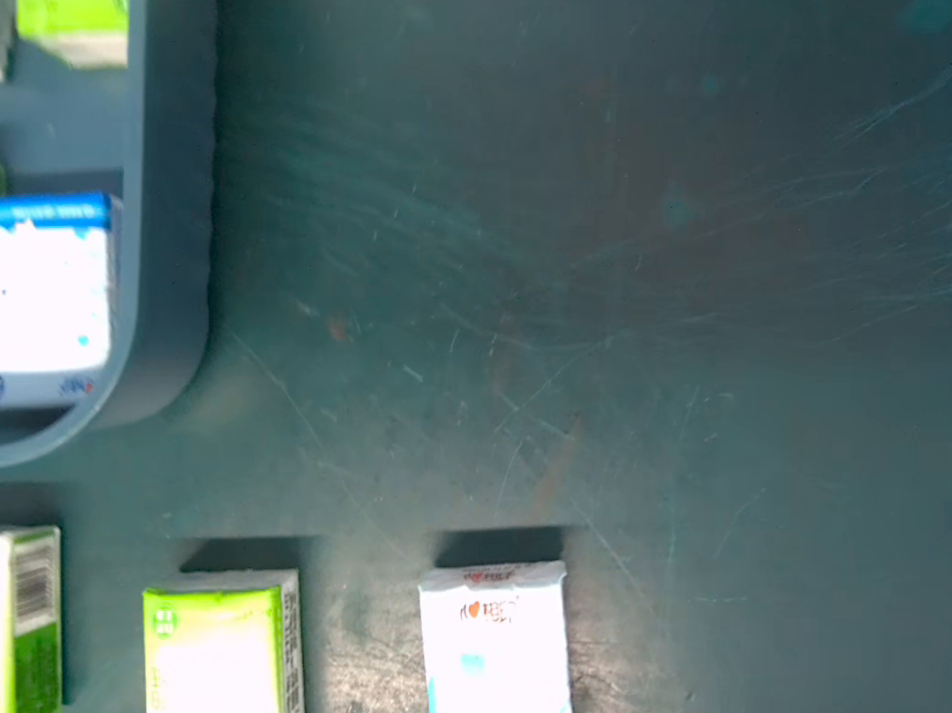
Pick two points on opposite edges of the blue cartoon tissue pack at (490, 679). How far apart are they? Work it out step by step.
Physical size ~ 5.1 cm
Edge pixels: (428, 684), (568, 675)
Size in the image = sqrt((568 - 428)**2 + (684 - 675)**2) = 140 px
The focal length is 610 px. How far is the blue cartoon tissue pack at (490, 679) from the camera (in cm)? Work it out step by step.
Depth = focal length * physical size / size in the image = 610 * 5.1 / 140 = 22.2 cm
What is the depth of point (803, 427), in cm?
24.3
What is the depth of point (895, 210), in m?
0.240
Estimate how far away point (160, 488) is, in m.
0.255
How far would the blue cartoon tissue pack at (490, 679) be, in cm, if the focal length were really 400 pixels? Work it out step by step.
Depth = focal length * physical size / size in the image = 400 * 5.1 / 140 = 14.6 cm
